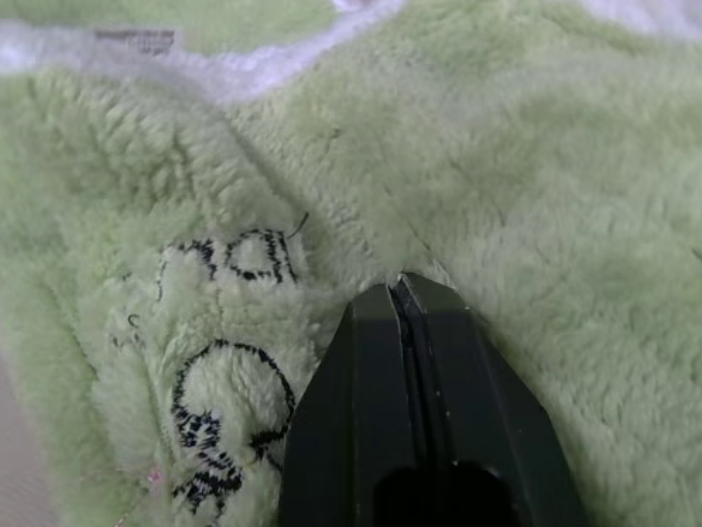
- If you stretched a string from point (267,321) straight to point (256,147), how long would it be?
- 4.0 centimeters.
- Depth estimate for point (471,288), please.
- 9.1 centimeters.
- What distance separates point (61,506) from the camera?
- 8.2 centimeters.
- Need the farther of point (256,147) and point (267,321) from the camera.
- Point (256,147).
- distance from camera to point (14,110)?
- 8.8 centimeters.
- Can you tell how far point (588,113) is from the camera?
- 9.7 centimeters.
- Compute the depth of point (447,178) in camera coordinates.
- 10.0 centimeters.
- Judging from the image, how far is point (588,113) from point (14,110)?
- 9.6 centimeters.
